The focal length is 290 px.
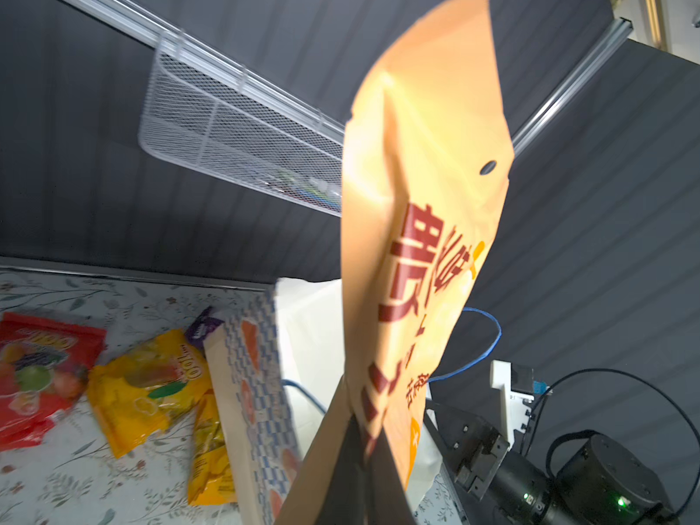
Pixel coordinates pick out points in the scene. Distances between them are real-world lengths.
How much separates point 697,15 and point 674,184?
10.95 inches

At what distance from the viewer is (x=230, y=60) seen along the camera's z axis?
454 mm

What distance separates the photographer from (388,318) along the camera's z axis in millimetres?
67

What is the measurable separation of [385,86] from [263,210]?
66.7 cm

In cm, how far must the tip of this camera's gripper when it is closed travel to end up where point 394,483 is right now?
3.0

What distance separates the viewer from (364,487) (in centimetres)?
6.6

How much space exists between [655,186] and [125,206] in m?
1.033

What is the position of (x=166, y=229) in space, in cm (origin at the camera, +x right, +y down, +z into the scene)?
(-38.5, -6.6, 64.2)

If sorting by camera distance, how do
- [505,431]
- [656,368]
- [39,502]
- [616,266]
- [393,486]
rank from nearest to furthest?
1. [393,486]
2. [505,431]
3. [39,502]
4. [656,368]
5. [616,266]

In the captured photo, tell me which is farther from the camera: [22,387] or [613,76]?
[613,76]

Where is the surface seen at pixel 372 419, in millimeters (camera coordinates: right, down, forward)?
(6, 36, 72)

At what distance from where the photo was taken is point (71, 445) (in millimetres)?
447

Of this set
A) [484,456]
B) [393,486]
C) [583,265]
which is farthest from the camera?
[583,265]

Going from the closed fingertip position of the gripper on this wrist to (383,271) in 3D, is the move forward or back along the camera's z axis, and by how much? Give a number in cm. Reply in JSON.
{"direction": "back", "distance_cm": 2.7}

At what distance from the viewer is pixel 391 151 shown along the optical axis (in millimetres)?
62

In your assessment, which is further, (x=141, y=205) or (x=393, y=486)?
(x=141, y=205)

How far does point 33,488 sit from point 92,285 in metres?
0.319

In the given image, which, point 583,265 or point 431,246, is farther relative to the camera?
point 583,265

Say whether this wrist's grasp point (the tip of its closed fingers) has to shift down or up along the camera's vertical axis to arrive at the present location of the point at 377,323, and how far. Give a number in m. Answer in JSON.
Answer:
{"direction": "up", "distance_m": 0.038}

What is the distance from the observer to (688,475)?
0.480 m

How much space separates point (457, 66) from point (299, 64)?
514 mm

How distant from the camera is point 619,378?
1.851 ft

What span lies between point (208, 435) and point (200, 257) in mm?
384

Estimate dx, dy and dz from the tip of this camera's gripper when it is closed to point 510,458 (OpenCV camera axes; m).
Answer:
(0.175, 0.152, 0.223)

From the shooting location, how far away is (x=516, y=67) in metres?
0.633

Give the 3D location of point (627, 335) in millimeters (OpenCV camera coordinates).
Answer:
(557, 137, 561)

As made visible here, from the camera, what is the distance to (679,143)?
1.761ft
